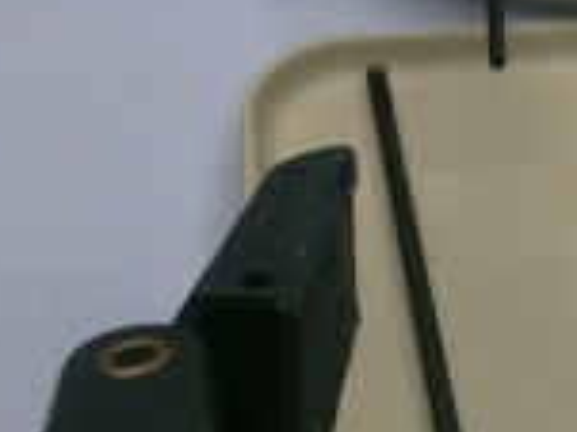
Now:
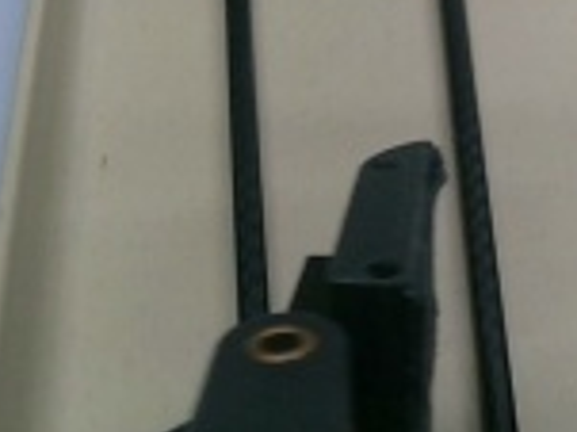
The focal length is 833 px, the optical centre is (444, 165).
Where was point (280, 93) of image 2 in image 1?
[457, 325]
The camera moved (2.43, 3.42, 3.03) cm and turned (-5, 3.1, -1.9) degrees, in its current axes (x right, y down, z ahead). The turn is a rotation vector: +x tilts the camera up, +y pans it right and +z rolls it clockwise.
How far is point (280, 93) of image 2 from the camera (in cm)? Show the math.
In image 1: (457, 325)
Lens distortion: small
Corrected for the turn = (457, 325) rotated by (5, -3.1, 1.9) degrees = (408, 250)
Disparity in y = 250 − 93 = 157 px
Pixels from centre = 250 − 165 = 85 px
Depth = (focal length × move down − pixels from centre × move ahead) / disparity = (833 × 3.42 − 85 × 3.03) / 157 = (2848.86 − 257.55) / 157 = 2591.31 / 157 = 16.5 cm
